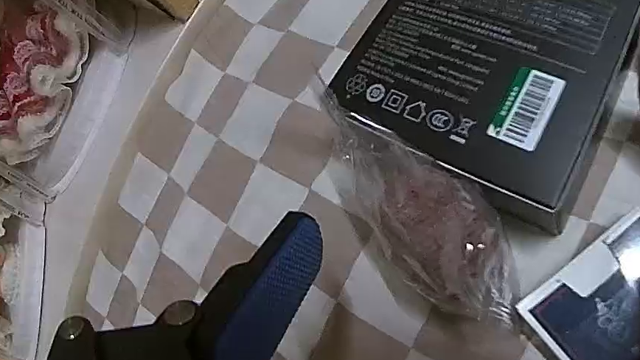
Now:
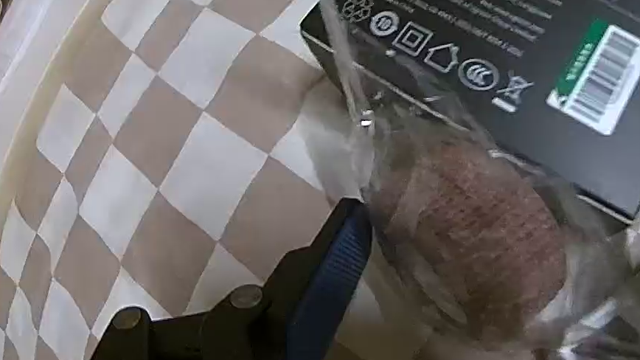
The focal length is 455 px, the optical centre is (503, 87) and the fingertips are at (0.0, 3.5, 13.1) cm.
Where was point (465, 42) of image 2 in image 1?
[430, 98]
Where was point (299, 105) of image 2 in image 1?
[329, 151]
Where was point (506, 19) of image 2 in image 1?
[456, 78]
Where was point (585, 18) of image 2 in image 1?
[514, 67]
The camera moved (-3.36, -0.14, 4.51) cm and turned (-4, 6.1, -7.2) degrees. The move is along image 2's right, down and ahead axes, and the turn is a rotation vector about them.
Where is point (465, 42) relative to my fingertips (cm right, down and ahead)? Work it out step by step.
In image 1: (430, 98)
Lens distortion: small
Corrected for the turn = (430, 98) rotated by (4, -6.1, 7.2) degrees = (380, 54)
Shift in x = 380 − 465 = -85 px
Pixels from centre = 380 − 503 = -123 px
Depth = (focal length × move right − pixels from centre × move ahead) ÷ shift = (455 × (-3.36) − (-123) × 4.51) ÷ (-85) = (-1528.8 − (-554.73)) ÷ (-85) = -974.07 ÷ (-85) = 11.5 cm
Right of the camera = (x − centre x) × depth ÷ focal length = (465 − 503) × 11.5 ÷ 455 = -1.0 cm
Down from the camera = (y − centre y) × depth ÷ focal length = (42 − 87) × 11.5 ÷ 455 = -1.1 cm
From the fingertips = (right, down, depth) − fingertips = (-1.0, -1.1, 11.5) − (0.0, 3.5, 13.1) = (-1.0, -4.6, -1.6) cm
Between the fingers? no
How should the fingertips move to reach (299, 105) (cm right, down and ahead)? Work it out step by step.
In image 1: (329, 151)
Lens distortion: significant, but it mostly cancels in the depth
Corrected for the turn = (329, 151) rotated by (4, -6.1, 7.2) degrees = (267, 95)
Shift in x = 267 − 299 = -32 px
Pixels from centre = 267 − 503 = -236 px
Depth = (focal length × move right − pixels from centre × move ahead) ÷ shift = (455 × (-3.36) − (-236) × 4.51) ÷ (-32) = (-1528.8 − (-1064.36)) ÷ (-32) = -464.44 ÷ (-32) = 14.5 cm
Right of the camera ≈ -7.0 cm
Down from the camera ≈ 0.6 cm
From the fingertips = (right, down, depth) − fingertips = (-7.0, 0.6, 14.5) − (0.0, 3.5, 13.1) = (-7.0, -2.9, 1.4) cm
Between the fingers? no
